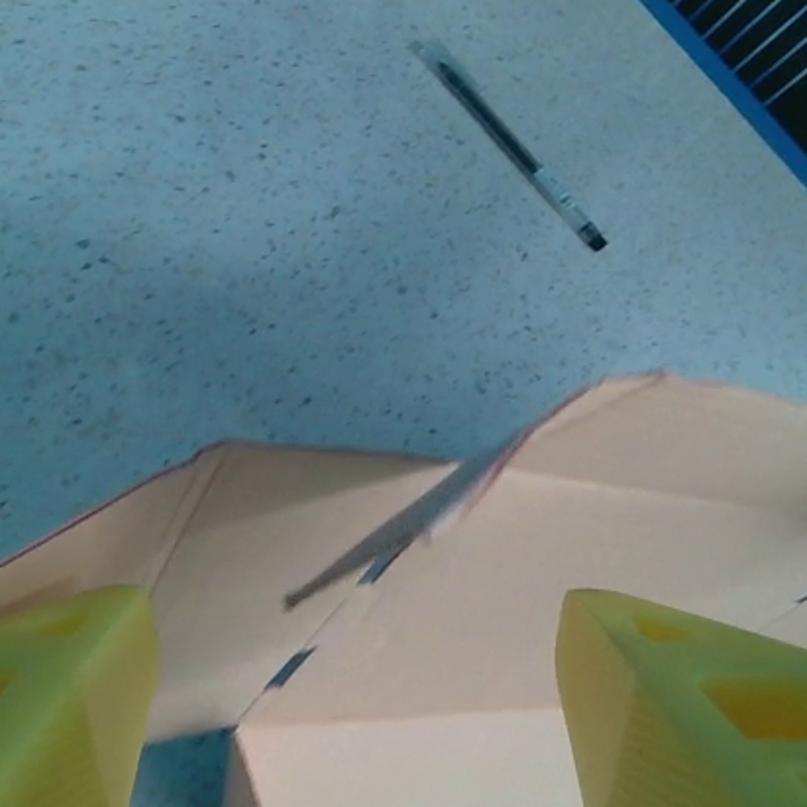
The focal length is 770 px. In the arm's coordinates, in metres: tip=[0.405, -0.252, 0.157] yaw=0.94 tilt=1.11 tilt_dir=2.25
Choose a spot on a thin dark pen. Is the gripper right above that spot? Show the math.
Thin dark pen: at (515, 148)
Going straight down, the gripper lands at: (172, 712)
Gap right in the image ≈ 0.158 m
Gap up in the image ≈ 0.287 m
Image right, in the arm's axes = (cos(yaw), sin(yaw)) = (cos(0.94), sin(0.94)) = (0.590, 0.808)
Image up, in the arm's axes = (-sin(yaw), cos(yaw)) = (-0.808, 0.590)
Move = gap right * image right + gap up * image up = 0.158 * (0.590, 0.808) + 0.287 * (-0.808, 0.590) = (-0.139, 0.297) m
Goal = tip + move = (0.405, -0.252) + (-0.139, 0.297) = (0.266, 0.045) m
Length of the move = sqrt((-0.139)^2 + 0.297^2) = 0.328 m
Lined up (within 0.02 m)? 0.328 >= 0.02, so no
